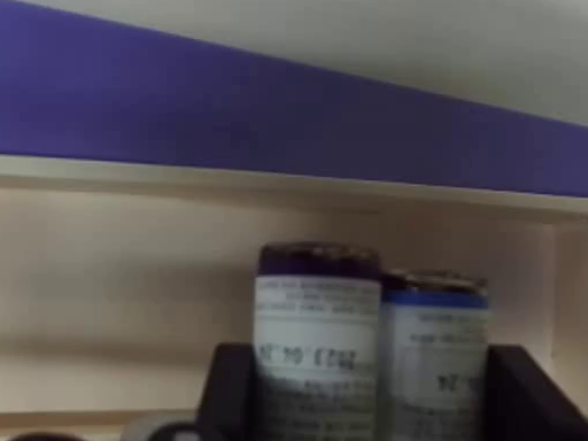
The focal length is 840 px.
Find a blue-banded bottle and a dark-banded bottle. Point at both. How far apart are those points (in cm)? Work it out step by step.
Blue-banded bottle: at (432, 401), depth: about 16.0 cm
Dark-banded bottle: at (317, 377), depth: about 15.0 cm
Difference in the image plane: about 2.4 cm
Depth difference = 16.0 - 15.0 = 1.0 cm
Distance = sqrt(difference in the image plane^2 + depth difference^2) = sqrt(2.4^2 + 1.0^2) = 2.6 cm
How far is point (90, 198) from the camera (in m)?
0.28
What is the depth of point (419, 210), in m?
0.33
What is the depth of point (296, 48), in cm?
31.8
